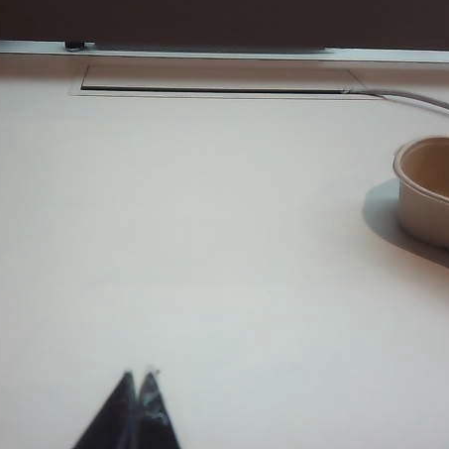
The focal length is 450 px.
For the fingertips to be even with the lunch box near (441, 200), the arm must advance 8 in.
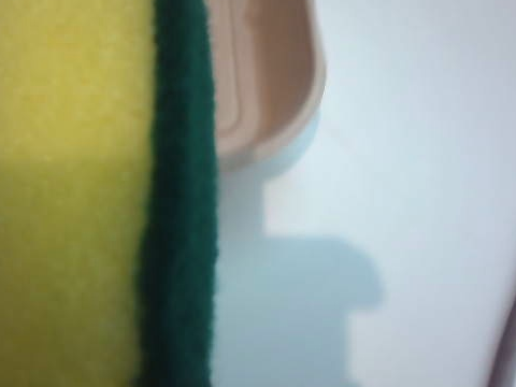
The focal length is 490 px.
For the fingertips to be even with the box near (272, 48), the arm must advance 6 in.
